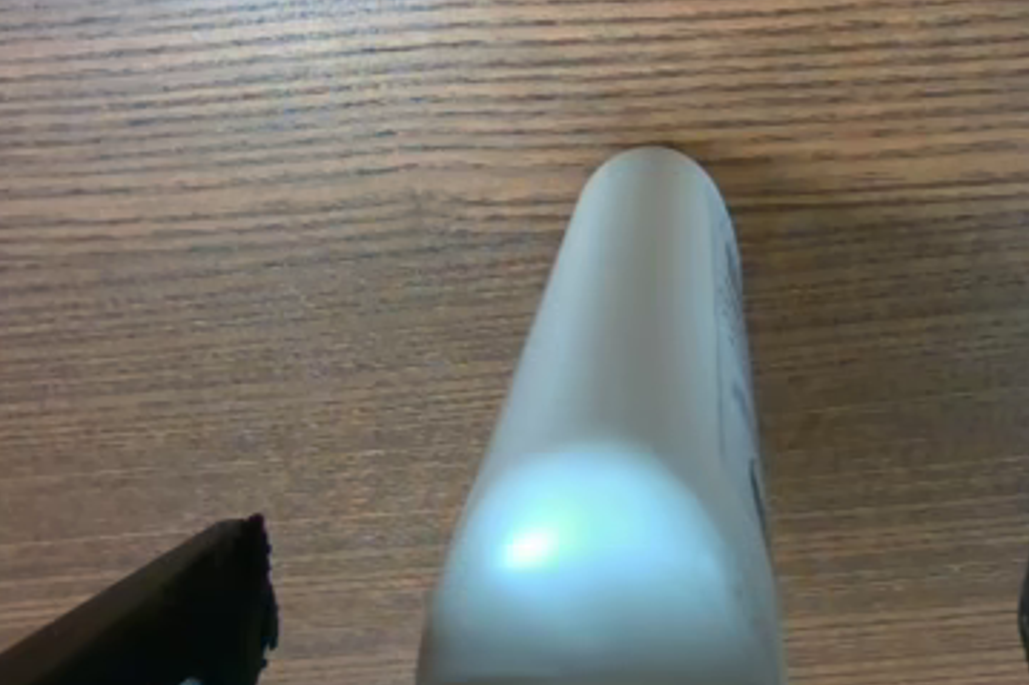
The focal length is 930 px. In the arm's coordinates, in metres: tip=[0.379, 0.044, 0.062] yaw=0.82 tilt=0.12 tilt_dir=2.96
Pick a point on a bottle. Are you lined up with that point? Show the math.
Bottle: pixel (603, 640)
Spot straight below the gripper: (678, 279)
Error right in the picture ~ -0.002 m
Error up in the picture ~ 0.015 m (measured in the arm's xy plane; from this camera angle, the point appears below the landing spot)
Picture right, in the arm's axes = (cos(yaw), sin(yaw)) = (cos(0.82), sin(0.82)) = (0.682, 0.731)
Picture up, in the arm's axes = (-sin(yaw), cos(yaw)) = (-0.731, 0.682)
Move = error right * picture right + error up * picture up = -0.002 * (0.682, 0.731) + 0.015 * (-0.731, 0.682) = (-0.012, 0.009) m
New position = tip + move = (0.379, 0.044) + (-0.012, 0.009) = (0.367, 0.053) m
Length of the move = sqrt((-0.012)**2 + 0.009**2) = 0.015 m
Lined up (within 0.02 m)? 0.015 < 0.02, so yes
